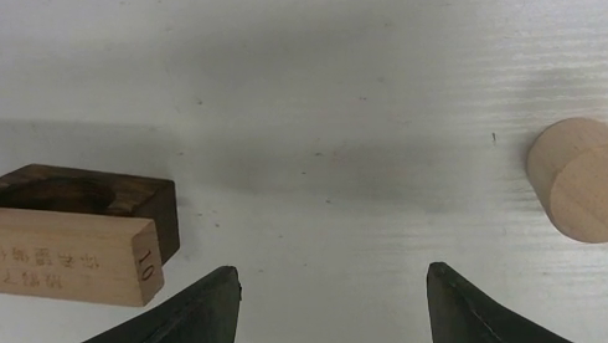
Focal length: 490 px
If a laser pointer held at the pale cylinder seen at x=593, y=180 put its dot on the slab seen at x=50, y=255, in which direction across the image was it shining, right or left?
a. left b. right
a.

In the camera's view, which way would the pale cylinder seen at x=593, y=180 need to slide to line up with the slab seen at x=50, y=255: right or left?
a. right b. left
b.

